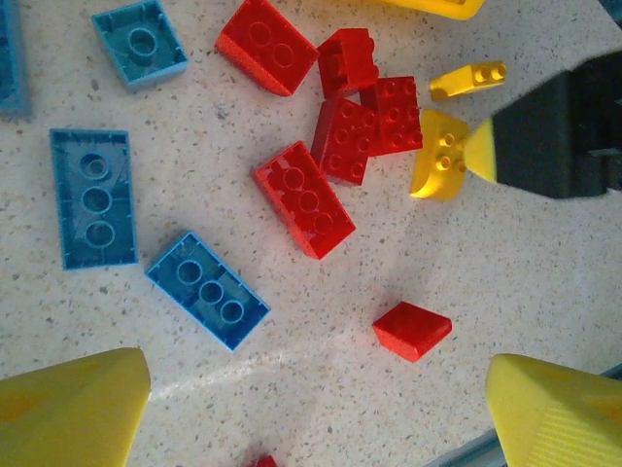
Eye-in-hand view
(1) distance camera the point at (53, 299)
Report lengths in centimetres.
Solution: 18.9
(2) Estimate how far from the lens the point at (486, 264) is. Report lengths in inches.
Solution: 12.5
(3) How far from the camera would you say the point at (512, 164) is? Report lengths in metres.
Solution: 0.194
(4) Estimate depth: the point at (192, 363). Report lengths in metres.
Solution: 0.221
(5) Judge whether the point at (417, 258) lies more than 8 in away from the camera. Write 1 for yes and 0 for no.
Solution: 1
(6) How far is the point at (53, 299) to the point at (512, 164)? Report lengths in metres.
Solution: 0.244
